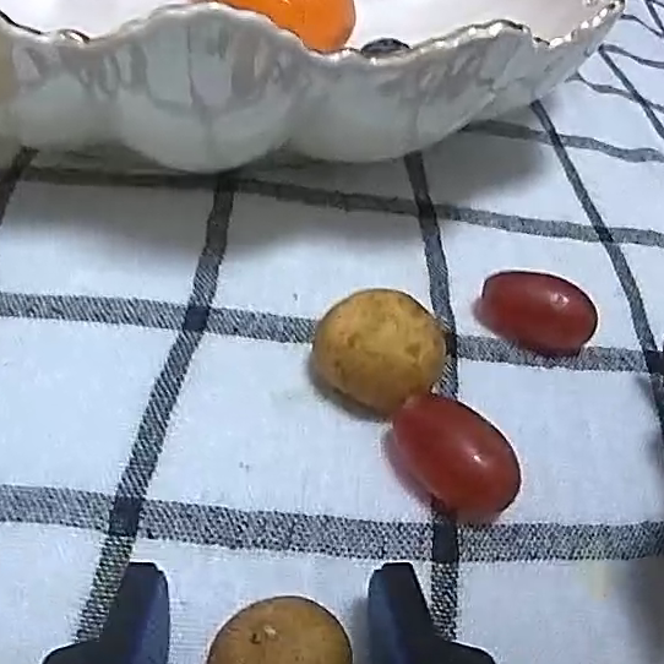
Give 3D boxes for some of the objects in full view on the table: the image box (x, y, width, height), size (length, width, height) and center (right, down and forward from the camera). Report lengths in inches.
small brown potato: [311, 289, 134, 128], [1.0, 0.8, 0.8], [0.4, 0.2, 6.3] in

